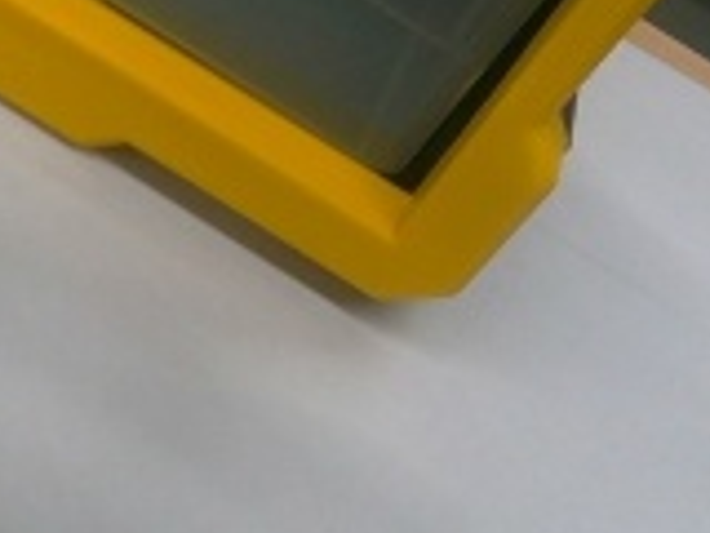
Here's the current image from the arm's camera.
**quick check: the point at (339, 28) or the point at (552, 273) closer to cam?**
The point at (339, 28).

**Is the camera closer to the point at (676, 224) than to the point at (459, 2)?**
No.

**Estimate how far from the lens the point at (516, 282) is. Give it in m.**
0.240 m.

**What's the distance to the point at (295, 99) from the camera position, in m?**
0.188 m.

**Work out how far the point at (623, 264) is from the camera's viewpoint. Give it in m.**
0.269 m.

